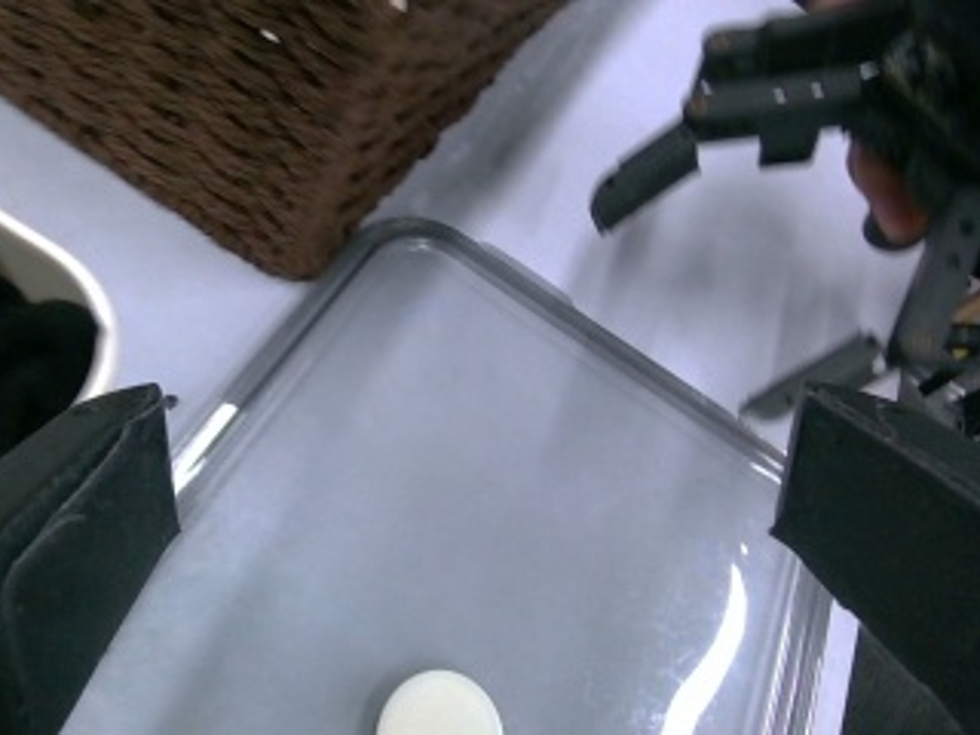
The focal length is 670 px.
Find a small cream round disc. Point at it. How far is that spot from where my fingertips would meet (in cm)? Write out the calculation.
Where the fingertips would meet: pixel (468, 411), depth ≈ 11.4 cm
Small cream round disc: pixel (439, 705), depth ≈ 17.5 cm
Ahead = object depth - fingertip depth = 17.5 - 11.4 = 6.1 cm
Right of the fingertips ≈ -0.2 cm
Down from the fingertips ≈ 8.2 cm
Straight-line distance = sqrt(ahead^2 + right^2 + down^2) = sqrt(6.1^2 + (-0.2)^2 + 8.2^2) = 10.2 cm
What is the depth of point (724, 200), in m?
0.308
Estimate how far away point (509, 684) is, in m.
0.188
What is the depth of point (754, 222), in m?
0.308
